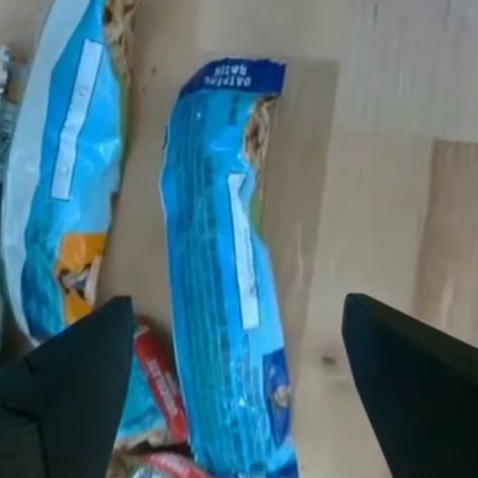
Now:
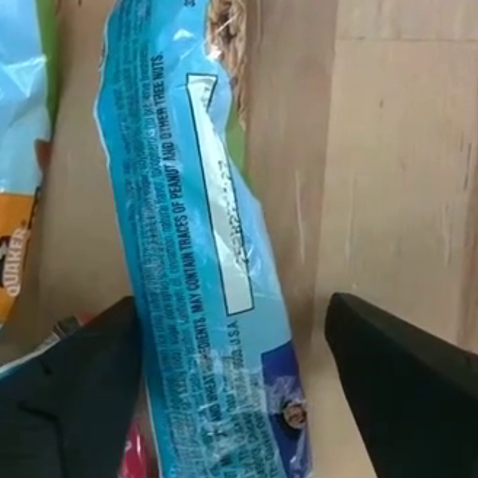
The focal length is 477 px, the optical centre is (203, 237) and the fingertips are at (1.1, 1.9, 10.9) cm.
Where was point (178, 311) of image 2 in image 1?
[210, 326]
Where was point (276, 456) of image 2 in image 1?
[267, 423]
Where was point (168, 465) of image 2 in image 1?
[194, 425]
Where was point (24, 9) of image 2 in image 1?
[111, 106]
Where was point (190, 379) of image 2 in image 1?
[214, 369]
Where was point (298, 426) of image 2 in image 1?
[283, 404]
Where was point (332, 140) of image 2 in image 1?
[325, 202]
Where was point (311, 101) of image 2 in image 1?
[311, 172]
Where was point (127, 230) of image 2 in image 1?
[175, 267]
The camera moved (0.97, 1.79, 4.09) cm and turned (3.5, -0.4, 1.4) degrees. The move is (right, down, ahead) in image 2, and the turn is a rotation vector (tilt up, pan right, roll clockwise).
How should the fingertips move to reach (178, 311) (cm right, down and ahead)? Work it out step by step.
Same point in image 1: (210, 326)
Lens distortion: small
With the camera's turn undone = (210, 326) rotated by (-3.5, 0.4, -1.4) degrees = (216, 356)
Shift in y = 356 - 311 = 45 px
Pixels from centre = 356 - 237 = 119 px
Depth = (focal length · move down - pixels from centre · move ahead) / shift = (477 · 1.79 - 119 · 4.09) / 45 = (853.83 - 486.71) / 45 = 367.12 / 45 = 8.2 cm
Right of the camera = (x - centre x) · depth / focal length = (178 - 203) · 8.2 / 477 = -0.4 cm
Down from the camera = (y - centre y) · depth / focal length = (311 - 237) · 8.2 / 477 = 1.3 cm
From the fingertips = (right, down, depth) - fingertips = (-0.4, 1.3, 8.2) - (1.1, 1.9, 10.9) = (-1.5, -0.6, -2.7) cm
Between the fingers? maybe
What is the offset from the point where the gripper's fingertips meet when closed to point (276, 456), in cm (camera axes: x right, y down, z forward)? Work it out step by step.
Same point in image 1: (267, 423)
Lens distortion: too large to triangulate
Estimated depth ≈ 9.2 cm
Right of the camera = (x - centre x) · depth / focal length = (276 - 203) · 9.2 / 477 = 1.4 cm
Down from the camera = (y - centre y) · depth / focal length = (456 - 237) · 9.2 / 477 = 4.2 cm
From the fingertips = (right, down, depth) - fingertips = (1.4, 4.2, 9.2) - (1.1, 1.9, 10.9) = (0.3, 2.3, -1.7) cm
Between the fingers? maybe
